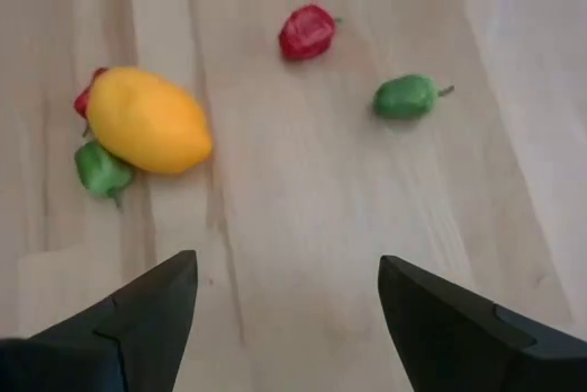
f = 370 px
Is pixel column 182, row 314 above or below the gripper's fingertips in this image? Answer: below
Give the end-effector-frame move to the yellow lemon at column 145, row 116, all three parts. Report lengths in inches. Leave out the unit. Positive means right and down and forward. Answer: (-2.8, -1.2, 4.1)
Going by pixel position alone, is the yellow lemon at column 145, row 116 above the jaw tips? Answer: yes
